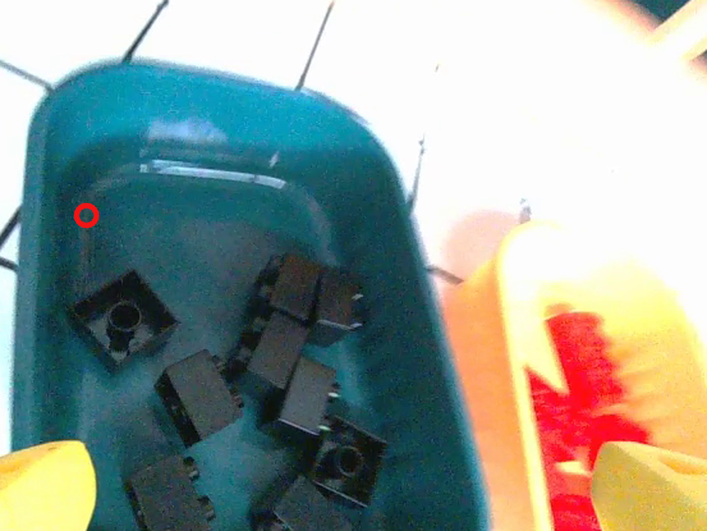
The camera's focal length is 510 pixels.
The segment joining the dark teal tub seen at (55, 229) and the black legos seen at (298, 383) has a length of 4.7 inches.
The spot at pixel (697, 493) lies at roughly 2.8 inches from the camera.
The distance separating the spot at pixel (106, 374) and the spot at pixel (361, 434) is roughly 4.6 inches.
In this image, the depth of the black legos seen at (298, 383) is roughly 8.7 inches.
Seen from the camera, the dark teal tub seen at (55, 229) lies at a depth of 8.0 inches.
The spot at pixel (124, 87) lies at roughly 8.5 inches from the camera.
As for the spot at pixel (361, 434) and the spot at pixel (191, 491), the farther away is the spot at pixel (361, 434).
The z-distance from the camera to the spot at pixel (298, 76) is 13.9 inches.
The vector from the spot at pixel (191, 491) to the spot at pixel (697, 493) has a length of 6.4 inches.
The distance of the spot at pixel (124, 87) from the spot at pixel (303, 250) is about 4.7 inches.
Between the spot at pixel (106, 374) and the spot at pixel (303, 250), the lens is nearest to the spot at pixel (106, 374).
